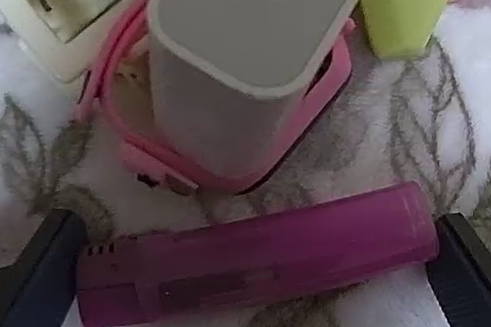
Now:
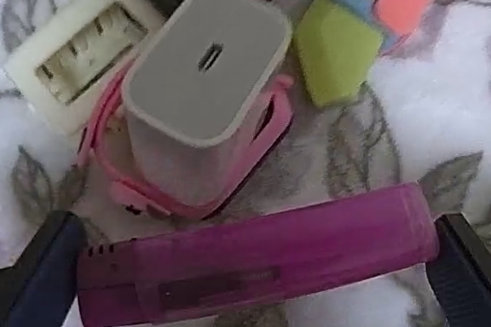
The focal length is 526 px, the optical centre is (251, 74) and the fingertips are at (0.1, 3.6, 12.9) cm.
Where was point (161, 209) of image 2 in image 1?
[185, 181]
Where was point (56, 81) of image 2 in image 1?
[55, 14]
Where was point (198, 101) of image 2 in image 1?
[257, 33]
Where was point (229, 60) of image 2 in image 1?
out of view
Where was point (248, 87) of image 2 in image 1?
[329, 14]
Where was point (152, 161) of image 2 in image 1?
[179, 117]
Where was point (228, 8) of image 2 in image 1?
out of view
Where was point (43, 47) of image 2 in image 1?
out of view
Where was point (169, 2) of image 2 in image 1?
out of view
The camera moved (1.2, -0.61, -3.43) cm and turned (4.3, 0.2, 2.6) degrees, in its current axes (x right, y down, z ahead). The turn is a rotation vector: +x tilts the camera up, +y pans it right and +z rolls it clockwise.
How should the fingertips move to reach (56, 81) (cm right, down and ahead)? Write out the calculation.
Same point in image 1: (55, 14)
Lens distortion: too large to triangulate
Estimated depth ~ 15.6 cm
Right of the camera ~ -6.1 cm
Down from the camera ~ 0.2 cm
From the fingertips = (right, down, depth) - fingertips = (-6.1, 0.2, 15.6) - (0.1, 3.6, 12.9) = (-6.2, -3.4, 2.7) cm
Would the fingertips close on that exact spot? no
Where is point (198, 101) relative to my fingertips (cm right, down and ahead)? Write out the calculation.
Same point in image 1: (257, 33)
Lens distortion: small
Without the rotation = (257, 33) rotated by (-4.3, -0.2, -2.6) degrees = (254, 72)
Parallax in x = 254 - 198 = 56 px
Pixels from centre = 254 - 251 = 3 px
Depth = (focal length * move right - pixels from centre * move ahead) / parallax = (526 * 1.2 - 3 * (-3.43)) / 56 = (631.2 - (-10.29)) / 56 = 641.49 / 56 = 11.5 cm
Right of the camera = (x - centre x) * depth / focal length = (198 - 251) * 11.5 / 526 = -1.2 cm
Down from the camera = (y - centre y) * depth / focal length = (101 - 74) * 11.5 / 526 = 0.6 cm
From the fingertips = (right, down, depth) - fingertips = (-1.2, 0.6, 11.5) - (0.1, 3.6, 12.9) = (-1.3, -3.0, -1.4) cm
Would the fingertips close on that exact spot? no
